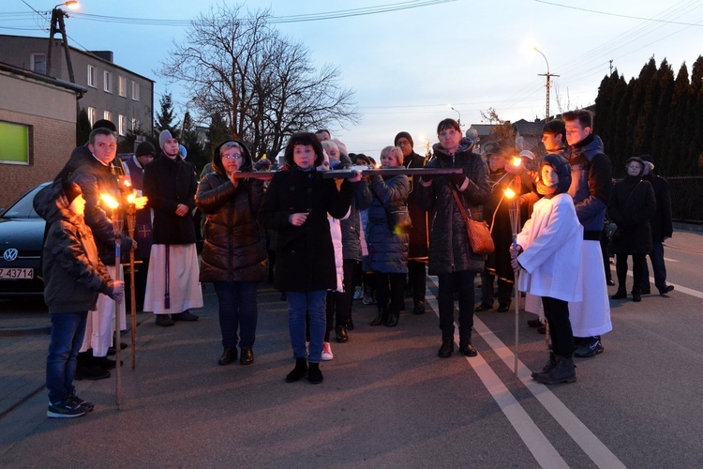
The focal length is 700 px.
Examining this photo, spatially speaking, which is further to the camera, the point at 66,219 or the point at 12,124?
the point at 12,124

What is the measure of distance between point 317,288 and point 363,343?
1.78 meters

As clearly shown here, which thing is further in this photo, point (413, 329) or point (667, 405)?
point (413, 329)

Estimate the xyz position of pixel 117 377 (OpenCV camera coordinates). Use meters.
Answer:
(-1.73, 1.06, 5.16)

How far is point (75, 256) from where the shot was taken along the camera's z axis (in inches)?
196

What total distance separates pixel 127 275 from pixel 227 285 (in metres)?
3.19

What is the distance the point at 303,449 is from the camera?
4.38m

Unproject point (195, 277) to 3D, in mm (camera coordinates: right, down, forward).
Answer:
(-1976, 540, 8805)

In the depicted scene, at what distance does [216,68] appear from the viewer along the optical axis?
3719 cm

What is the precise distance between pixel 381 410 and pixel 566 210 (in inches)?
87.5

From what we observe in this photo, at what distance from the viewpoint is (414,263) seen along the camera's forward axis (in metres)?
9.45

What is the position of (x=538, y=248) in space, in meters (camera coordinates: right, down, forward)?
(1.53, 0.11, 5.69)

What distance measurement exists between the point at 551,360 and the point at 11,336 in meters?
5.95

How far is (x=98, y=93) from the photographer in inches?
2153

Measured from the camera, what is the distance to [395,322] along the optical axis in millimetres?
8422

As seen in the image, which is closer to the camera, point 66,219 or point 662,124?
point 66,219

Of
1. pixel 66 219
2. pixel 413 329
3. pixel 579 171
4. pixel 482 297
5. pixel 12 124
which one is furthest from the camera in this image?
pixel 12 124

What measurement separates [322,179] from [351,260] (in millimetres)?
1867

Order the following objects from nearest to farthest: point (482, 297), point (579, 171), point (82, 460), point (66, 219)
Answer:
point (82, 460) < point (66, 219) < point (579, 171) < point (482, 297)

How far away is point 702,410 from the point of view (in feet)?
16.5

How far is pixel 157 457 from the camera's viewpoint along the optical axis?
4285 millimetres

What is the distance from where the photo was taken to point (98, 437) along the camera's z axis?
4.66 meters

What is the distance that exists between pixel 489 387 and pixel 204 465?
2527 millimetres
